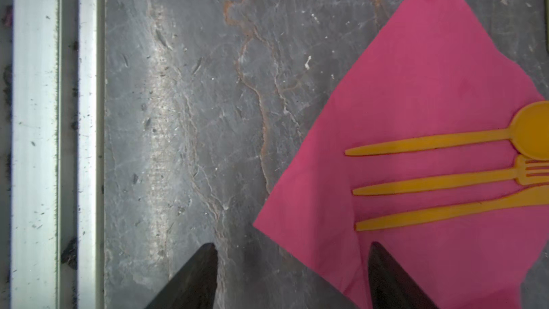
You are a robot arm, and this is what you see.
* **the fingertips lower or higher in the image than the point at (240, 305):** higher
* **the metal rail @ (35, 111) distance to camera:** 11.9 centimetres
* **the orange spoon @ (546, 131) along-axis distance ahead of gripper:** 8.5 centimetres
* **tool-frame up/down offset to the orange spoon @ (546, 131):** up: 1.2 centimetres
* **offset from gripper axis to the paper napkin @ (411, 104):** right: 8.5 centimetres; up: 3.1 centimetres
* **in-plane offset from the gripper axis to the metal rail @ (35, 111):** left: 13.2 centimetres; up: 4.2 centimetres
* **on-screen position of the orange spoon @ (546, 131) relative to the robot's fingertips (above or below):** above
